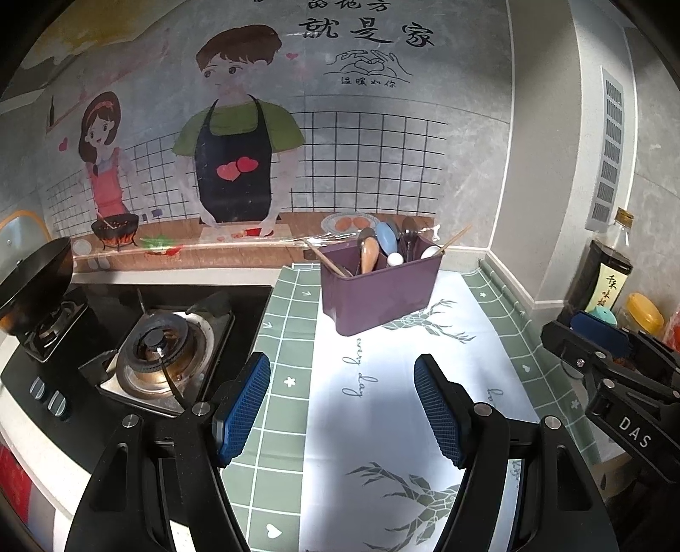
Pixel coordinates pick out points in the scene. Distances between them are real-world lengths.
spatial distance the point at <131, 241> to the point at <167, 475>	57.5 cm.
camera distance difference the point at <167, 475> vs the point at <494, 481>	13.6 cm.
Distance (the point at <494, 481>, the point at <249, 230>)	53.9 cm.
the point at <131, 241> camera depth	50.3 cm.
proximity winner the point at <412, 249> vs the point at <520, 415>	The point at <520, 415>.
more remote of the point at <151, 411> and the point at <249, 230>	The point at <249, 230>.
